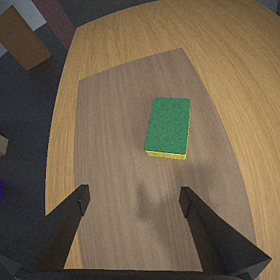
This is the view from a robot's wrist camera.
Input: Can you see whether the sponge at [168, 128] or the spot at pixel [32, 80] is farther from the camera?
Output: the spot at pixel [32, 80]
Input: What's the z-distance of the spot at pixel [200, 185] from the camera (cm)?
Output: ~24.7 cm
Input: How much farther from the camera is the spot at pixel [27, 205] than the spot at pixel [114, 195] (cm)?
Output: ~75.5 cm
